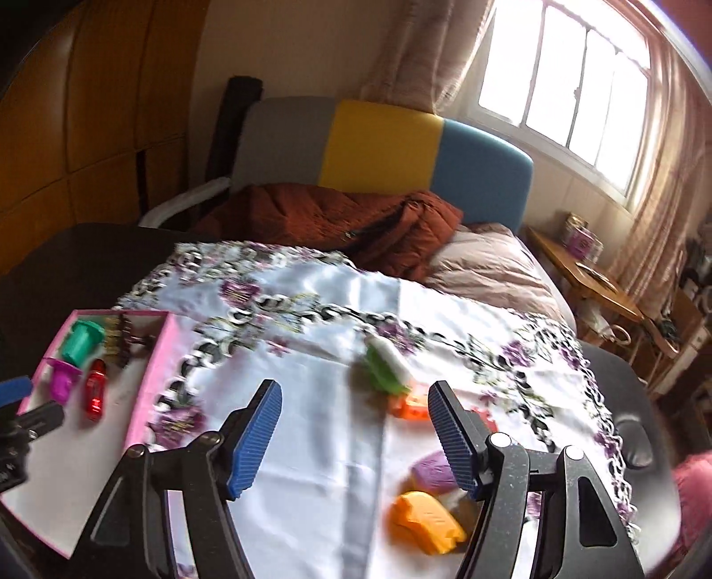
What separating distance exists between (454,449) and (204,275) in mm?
418

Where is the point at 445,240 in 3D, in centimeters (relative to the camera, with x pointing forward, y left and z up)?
(67.7, -24.0, 18.7)

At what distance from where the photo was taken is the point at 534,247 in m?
1.020

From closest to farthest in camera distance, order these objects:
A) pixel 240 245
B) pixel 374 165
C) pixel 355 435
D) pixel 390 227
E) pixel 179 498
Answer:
pixel 179 498
pixel 355 435
pixel 240 245
pixel 390 227
pixel 374 165

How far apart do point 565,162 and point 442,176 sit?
77.4 cm

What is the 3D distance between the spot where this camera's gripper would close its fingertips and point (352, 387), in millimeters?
164

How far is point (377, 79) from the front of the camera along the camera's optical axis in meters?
0.796

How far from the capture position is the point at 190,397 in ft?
0.770

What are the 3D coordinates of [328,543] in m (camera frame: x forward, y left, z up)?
(0.156, 0.020, -0.181)

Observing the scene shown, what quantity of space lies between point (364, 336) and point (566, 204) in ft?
4.428

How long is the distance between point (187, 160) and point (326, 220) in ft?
3.674

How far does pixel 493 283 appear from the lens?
1.836 feet

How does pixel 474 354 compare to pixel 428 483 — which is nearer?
pixel 428 483

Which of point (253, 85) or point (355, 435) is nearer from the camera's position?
point (355, 435)

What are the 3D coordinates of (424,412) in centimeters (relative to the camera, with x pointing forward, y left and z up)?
(26.1, -7.2, -10.4)

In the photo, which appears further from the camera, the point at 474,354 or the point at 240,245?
the point at 240,245

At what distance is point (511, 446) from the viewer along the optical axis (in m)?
0.064

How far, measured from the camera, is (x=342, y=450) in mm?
227

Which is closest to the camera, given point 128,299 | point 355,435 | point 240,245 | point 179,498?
point 179,498

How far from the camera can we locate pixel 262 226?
25.32 inches

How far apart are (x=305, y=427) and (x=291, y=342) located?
0.108 m

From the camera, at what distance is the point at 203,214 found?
86.6 centimetres

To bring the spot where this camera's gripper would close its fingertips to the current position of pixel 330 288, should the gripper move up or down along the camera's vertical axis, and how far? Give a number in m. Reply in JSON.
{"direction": "up", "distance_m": 0.072}

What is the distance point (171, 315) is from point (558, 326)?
0.689 m

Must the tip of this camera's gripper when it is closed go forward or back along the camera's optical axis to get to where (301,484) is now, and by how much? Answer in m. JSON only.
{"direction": "forward", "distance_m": 0.064}

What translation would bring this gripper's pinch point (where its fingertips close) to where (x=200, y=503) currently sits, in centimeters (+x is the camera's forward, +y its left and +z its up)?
(-8.5, 3.7, -0.8)

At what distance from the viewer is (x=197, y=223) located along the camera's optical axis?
73.1cm
